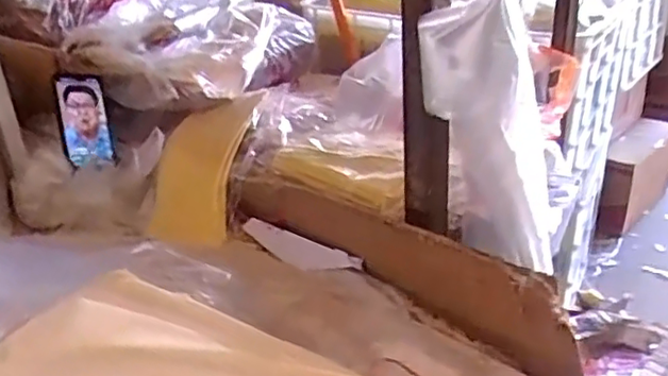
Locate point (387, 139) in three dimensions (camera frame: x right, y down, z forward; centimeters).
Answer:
(7.0, -6.3, 86.0)

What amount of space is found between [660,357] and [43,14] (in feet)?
4.001

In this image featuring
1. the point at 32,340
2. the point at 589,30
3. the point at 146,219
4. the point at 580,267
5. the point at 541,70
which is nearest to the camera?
the point at 32,340

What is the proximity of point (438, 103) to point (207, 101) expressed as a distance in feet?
1.579

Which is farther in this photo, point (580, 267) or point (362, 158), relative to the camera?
point (580, 267)

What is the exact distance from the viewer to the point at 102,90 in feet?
3.287

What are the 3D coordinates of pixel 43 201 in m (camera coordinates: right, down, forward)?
(-0.404, 0.018, 0.911)

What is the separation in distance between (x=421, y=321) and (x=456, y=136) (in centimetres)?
23.0

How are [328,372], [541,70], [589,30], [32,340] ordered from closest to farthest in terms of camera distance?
[328,372], [32,340], [541,70], [589,30]

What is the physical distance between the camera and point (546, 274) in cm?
59.0

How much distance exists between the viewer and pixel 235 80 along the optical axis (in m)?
1.025

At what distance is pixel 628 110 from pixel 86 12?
120.3 cm

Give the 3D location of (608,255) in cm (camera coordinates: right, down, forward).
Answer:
(68.3, 16.8, 163.1)

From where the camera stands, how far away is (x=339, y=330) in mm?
693

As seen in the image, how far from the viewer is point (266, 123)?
3.172 ft

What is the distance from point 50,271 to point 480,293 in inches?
19.21

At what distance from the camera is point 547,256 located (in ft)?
1.977

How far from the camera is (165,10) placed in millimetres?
1104

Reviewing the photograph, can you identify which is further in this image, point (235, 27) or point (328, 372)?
point (235, 27)

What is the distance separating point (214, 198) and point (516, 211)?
0.443 m

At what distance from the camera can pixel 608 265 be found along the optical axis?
1.603 meters

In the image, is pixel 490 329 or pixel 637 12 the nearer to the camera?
pixel 490 329

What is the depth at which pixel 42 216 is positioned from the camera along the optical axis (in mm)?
919
